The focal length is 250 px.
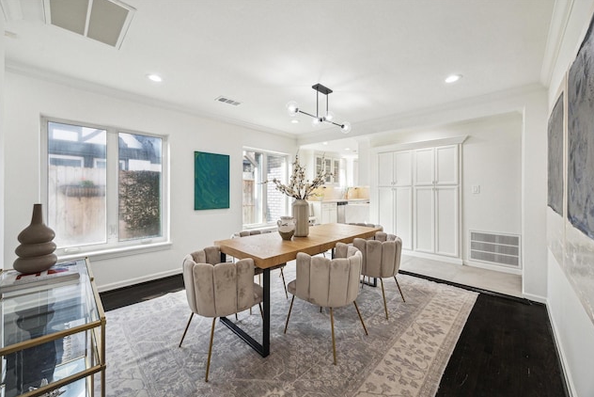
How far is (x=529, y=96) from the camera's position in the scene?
2.86 metres

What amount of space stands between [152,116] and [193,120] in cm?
57

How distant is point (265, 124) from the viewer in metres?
4.58

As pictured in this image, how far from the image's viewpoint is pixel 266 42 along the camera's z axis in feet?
6.75

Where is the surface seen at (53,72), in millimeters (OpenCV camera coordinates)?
(-2587, -1332, 2596)

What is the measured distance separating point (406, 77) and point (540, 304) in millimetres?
2919

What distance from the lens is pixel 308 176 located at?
6582 millimetres

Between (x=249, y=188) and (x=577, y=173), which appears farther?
(x=249, y=188)

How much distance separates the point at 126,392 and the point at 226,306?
2.49 ft

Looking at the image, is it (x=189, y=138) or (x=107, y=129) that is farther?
(x=189, y=138)

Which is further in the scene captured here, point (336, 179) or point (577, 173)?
point (336, 179)

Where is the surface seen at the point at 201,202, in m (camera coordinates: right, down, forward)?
(-1.52, 0.07, 3.92)

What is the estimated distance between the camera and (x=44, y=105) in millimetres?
2618

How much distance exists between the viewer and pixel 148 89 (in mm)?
3044

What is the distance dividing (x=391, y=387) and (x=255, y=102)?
3371mm

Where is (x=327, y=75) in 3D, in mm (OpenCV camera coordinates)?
(326, -1313, 2629)

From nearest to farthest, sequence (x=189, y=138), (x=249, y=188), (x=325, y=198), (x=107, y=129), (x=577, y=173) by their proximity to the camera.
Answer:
(x=577, y=173), (x=107, y=129), (x=189, y=138), (x=249, y=188), (x=325, y=198)

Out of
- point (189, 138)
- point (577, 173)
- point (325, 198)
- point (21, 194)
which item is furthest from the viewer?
point (325, 198)

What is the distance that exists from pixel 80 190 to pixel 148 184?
0.73 m

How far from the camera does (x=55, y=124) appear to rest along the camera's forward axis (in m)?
2.80

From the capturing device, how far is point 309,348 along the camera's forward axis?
1.93 m

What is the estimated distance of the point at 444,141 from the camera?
423 centimetres

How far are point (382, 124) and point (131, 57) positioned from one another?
3528mm
